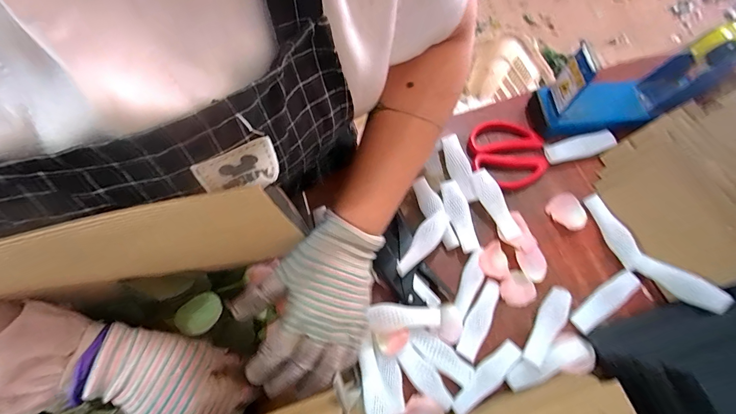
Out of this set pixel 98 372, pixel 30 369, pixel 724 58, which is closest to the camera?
pixel 30 369

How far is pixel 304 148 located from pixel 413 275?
210 mm

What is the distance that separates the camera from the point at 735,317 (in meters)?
0.345

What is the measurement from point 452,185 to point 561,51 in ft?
4.707

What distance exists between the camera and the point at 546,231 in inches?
16.67

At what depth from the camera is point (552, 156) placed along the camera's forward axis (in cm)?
45.0

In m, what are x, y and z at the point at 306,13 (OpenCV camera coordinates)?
(-0.031, -0.098, 0.177)

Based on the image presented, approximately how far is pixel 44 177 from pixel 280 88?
0.116 metres

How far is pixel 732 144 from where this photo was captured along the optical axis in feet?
1.219

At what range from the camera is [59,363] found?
0.245 meters

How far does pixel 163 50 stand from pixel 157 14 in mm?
14

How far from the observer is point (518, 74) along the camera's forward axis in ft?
3.831

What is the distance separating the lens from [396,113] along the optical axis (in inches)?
11.81

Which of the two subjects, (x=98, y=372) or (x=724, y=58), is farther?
(x=724, y=58)

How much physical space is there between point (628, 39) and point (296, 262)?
1.831m

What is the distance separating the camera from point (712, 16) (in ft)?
4.727

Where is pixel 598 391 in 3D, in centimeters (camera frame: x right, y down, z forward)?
(20.1, 16.1, 30.6)

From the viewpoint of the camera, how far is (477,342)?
369mm

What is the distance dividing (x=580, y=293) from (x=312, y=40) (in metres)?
0.391

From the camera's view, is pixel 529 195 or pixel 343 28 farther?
pixel 529 195

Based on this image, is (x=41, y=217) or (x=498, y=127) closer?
(x=41, y=217)

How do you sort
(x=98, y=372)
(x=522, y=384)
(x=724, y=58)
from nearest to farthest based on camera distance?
(x=98, y=372) → (x=522, y=384) → (x=724, y=58)

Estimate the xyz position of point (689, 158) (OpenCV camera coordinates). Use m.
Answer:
(0.354, -0.053, 0.385)
